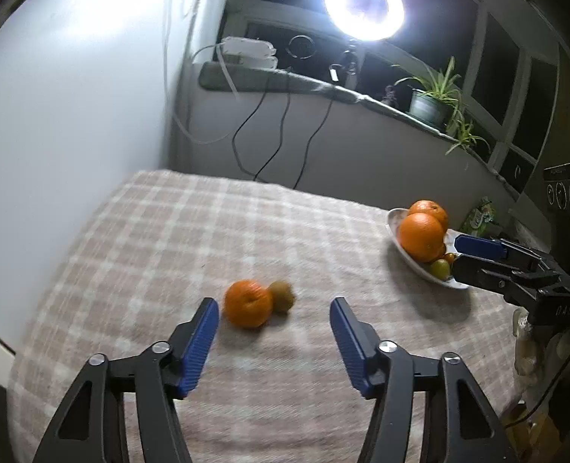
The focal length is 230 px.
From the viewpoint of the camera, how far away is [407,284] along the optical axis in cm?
26.5

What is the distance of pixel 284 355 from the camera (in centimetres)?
16.2

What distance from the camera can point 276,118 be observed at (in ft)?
1.746

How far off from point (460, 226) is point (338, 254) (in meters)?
0.927

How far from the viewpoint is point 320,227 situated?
12.37 inches

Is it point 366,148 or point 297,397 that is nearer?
point 297,397

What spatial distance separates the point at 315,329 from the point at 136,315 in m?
0.153

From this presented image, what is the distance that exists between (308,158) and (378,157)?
218 mm

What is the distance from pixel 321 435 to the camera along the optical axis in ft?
0.370

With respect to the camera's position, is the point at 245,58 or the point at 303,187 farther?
the point at 303,187

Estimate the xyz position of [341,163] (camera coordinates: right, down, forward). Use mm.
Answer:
(165, -197, 640)

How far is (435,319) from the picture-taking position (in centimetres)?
22.5

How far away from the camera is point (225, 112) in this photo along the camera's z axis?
20.22 inches

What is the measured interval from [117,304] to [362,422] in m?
0.220

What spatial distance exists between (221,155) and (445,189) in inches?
31.06

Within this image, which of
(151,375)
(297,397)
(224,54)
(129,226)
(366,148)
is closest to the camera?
(151,375)

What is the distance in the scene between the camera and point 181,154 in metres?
0.575

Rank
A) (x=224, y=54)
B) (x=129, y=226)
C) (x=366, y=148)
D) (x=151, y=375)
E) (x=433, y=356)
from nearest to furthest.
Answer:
(x=151, y=375)
(x=433, y=356)
(x=129, y=226)
(x=224, y=54)
(x=366, y=148)

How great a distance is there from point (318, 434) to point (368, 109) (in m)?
0.671

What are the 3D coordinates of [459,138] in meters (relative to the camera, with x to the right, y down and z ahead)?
(0.509, -0.277, 0.492)

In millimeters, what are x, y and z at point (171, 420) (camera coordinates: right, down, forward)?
(-28, 48, 39)

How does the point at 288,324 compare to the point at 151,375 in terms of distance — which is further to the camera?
the point at 288,324

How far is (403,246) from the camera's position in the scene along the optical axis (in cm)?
27.0
